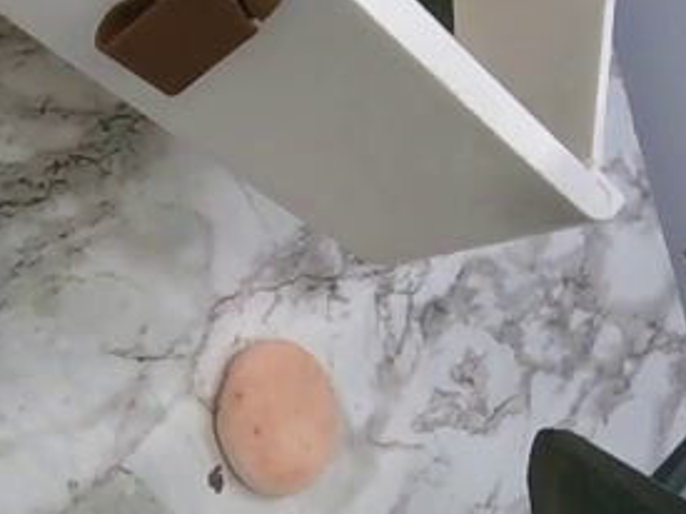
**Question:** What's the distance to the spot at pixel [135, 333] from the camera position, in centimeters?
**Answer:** 33.2 cm

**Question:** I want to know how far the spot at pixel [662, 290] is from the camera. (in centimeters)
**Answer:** 68.2 cm

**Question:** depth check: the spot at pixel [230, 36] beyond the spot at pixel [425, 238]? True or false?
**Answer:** False

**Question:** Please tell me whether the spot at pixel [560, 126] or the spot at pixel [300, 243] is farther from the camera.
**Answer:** The spot at pixel [300, 243]

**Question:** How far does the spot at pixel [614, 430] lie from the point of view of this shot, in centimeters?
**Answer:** 59.2 cm

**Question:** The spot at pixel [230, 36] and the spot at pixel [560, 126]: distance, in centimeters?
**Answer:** 11.4 cm

